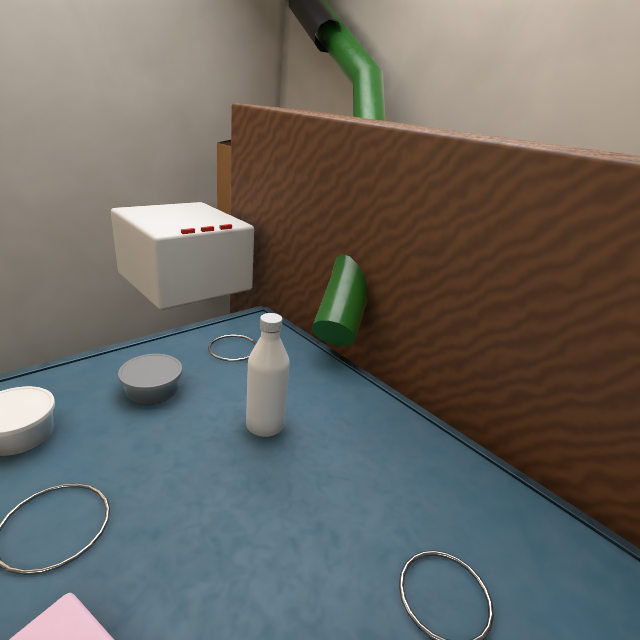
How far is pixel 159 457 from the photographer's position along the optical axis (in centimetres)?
74.2

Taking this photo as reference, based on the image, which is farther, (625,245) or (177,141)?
(177,141)

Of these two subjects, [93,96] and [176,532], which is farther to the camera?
[93,96]

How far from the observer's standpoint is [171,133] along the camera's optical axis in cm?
178.0

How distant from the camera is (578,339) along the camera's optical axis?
0.740 metres

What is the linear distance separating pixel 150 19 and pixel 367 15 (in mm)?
806

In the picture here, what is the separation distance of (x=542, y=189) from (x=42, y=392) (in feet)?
3.140

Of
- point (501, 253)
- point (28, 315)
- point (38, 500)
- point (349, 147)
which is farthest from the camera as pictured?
point (28, 315)

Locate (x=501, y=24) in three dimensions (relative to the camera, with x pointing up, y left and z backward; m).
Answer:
(0.879, -0.540, -1.261)

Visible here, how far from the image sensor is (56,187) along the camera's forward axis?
5.195ft

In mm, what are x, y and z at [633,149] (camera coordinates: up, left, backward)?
(443, -814, -1102)

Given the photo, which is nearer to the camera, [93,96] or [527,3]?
[527,3]

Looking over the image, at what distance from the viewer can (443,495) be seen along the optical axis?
2.402 feet

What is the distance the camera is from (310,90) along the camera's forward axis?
1891 millimetres

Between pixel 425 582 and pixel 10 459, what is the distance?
685 millimetres

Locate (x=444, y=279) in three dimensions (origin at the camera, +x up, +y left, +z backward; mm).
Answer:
(87, -267, -910)

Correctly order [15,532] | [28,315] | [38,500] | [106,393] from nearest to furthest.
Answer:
[15,532] → [38,500] → [106,393] → [28,315]

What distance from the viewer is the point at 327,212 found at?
1126mm

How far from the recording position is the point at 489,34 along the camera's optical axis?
1292mm

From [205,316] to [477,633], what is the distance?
1.961 m

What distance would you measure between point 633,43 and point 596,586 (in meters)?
1.219

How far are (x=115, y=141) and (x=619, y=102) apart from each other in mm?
1673

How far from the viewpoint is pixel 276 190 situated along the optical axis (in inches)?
49.78
